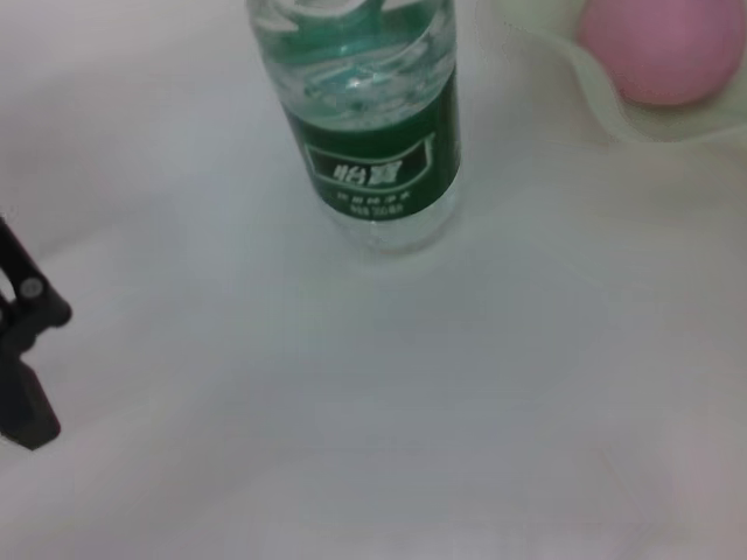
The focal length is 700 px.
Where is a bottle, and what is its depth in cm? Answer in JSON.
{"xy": [362, 70], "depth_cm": 19.7}
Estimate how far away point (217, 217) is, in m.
0.304
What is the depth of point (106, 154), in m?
0.328
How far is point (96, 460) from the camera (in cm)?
26.0
